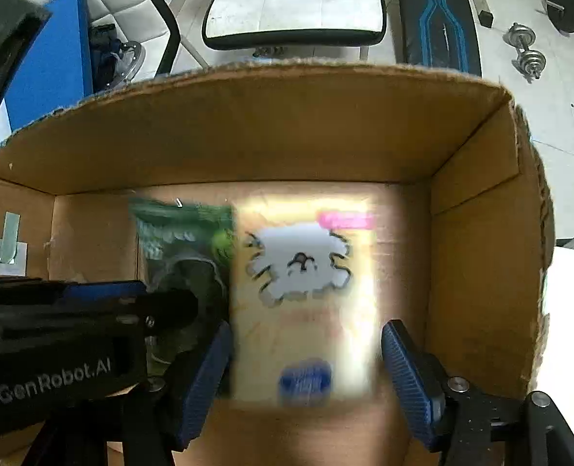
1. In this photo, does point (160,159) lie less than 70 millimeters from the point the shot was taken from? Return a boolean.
False
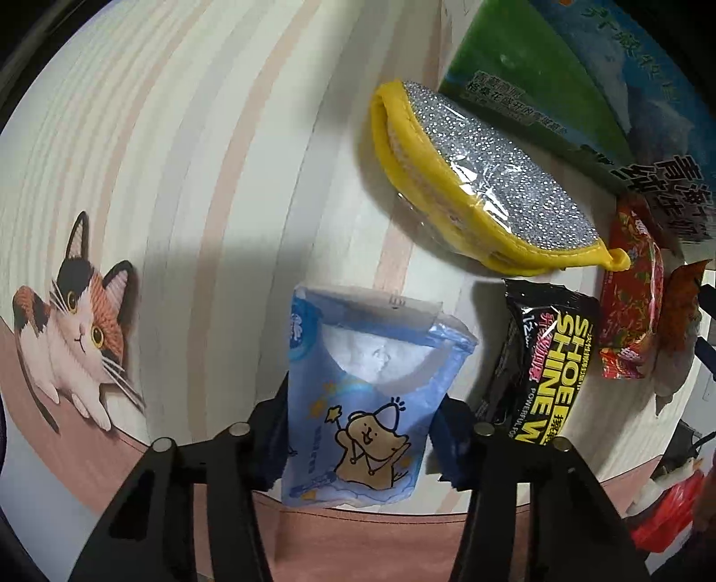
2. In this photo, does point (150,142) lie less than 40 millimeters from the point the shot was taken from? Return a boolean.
False
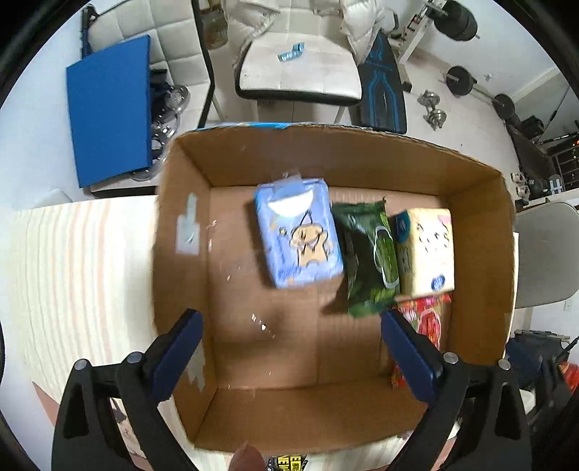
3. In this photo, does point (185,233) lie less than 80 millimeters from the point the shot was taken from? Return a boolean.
False
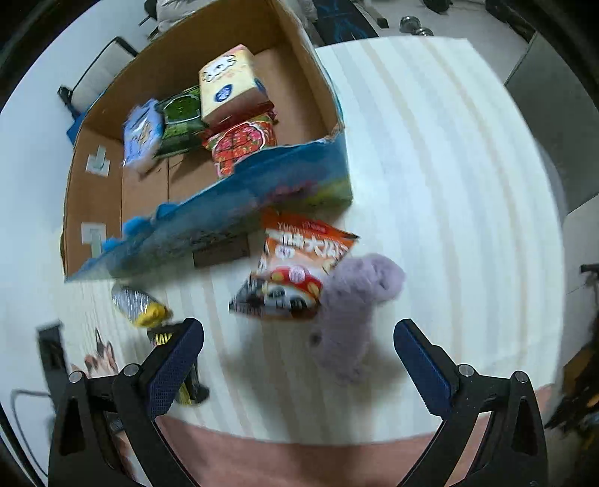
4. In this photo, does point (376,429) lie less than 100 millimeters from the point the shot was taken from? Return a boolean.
False
